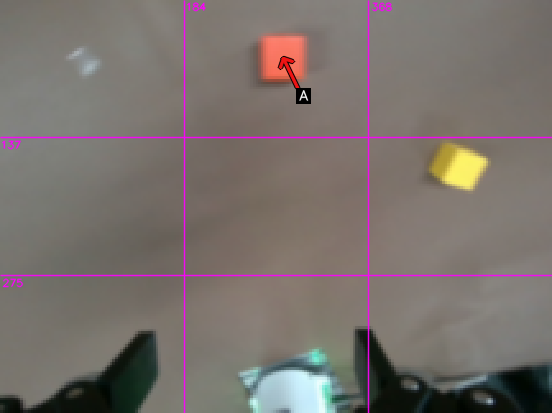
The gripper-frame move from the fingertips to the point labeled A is 15 mm to the right, 225 mm up and 262 mm forward.
